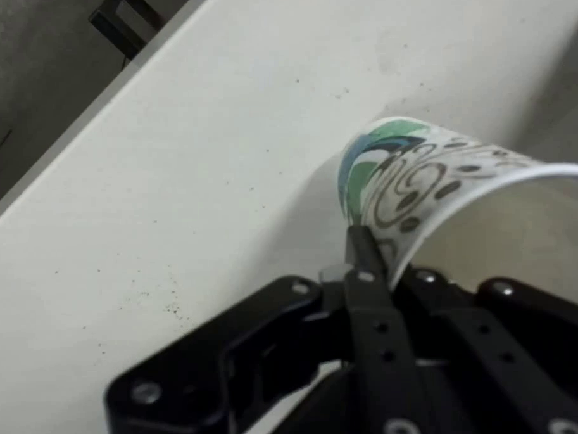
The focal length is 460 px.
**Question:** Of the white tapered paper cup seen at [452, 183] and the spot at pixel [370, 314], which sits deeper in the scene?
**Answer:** The white tapered paper cup seen at [452, 183]

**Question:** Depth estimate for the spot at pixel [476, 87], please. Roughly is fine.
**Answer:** Approximately 0.25 metres

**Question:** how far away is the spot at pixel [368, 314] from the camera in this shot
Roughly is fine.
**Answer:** Approximately 0.10 metres

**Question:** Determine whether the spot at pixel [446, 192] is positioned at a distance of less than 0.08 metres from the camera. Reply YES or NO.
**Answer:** NO

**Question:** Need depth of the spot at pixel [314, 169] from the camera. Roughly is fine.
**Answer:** Approximately 0.26 metres

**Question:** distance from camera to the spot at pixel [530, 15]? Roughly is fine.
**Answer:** Approximately 0.24 metres

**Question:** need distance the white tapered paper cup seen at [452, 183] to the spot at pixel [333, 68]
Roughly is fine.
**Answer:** Approximately 0.11 metres

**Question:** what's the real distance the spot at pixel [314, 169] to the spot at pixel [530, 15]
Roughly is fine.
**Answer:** Approximately 0.13 metres

